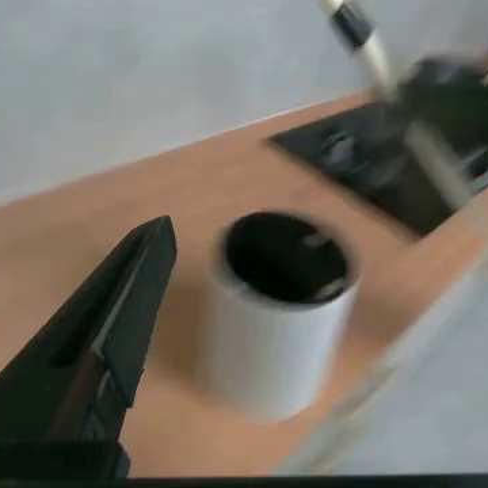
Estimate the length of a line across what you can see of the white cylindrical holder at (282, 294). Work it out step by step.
Physical span ≈ 24.4 cm
Endpoints: (268, 420), (292, 214)
Span in pixels = √((292 - 268)² + (420 - 214)²) = 207 px
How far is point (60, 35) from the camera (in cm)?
66.7
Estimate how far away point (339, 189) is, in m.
0.95
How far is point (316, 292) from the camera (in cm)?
43.9
